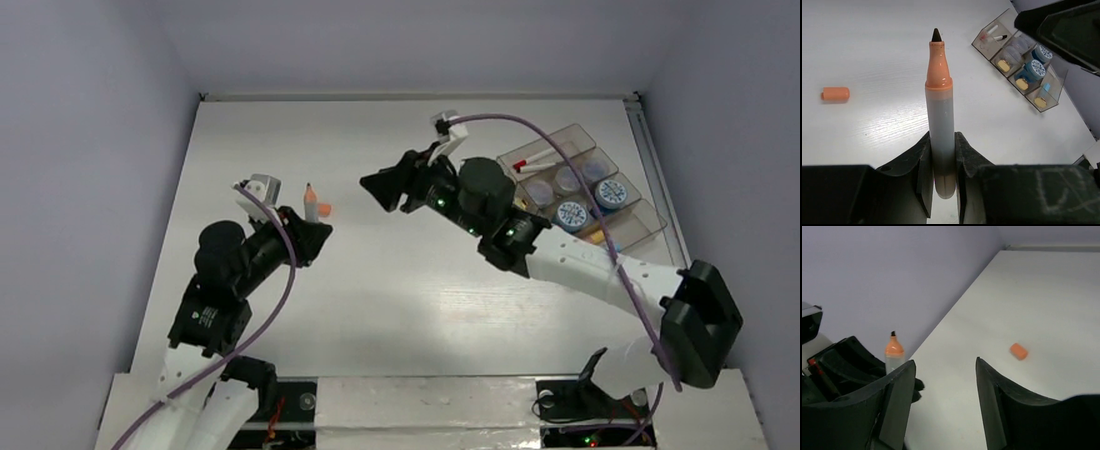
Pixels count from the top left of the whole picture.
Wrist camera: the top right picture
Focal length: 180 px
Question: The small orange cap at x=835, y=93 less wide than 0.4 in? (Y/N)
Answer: N

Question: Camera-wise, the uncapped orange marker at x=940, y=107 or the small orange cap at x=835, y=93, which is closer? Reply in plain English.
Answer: Between the uncapped orange marker at x=940, y=107 and the small orange cap at x=835, y=93, the one closer to the camera is the uncapped orange marker.

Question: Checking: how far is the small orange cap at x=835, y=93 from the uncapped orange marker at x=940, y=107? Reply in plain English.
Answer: Measured point to point, the small orange cap at x=835, y=93 and the uncapped orange marker at x=940, y=107 are 303 mm apart.

